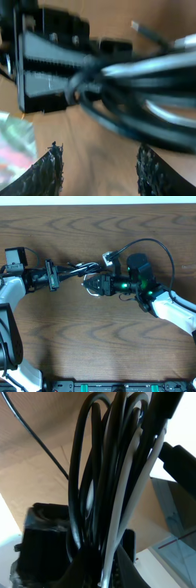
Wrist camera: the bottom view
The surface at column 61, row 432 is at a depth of 59.5 cm.
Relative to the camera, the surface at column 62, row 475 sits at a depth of 102.5 cm.
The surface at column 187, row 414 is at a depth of 54.8 cm.
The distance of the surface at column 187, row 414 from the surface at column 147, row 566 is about 246.7 cm.
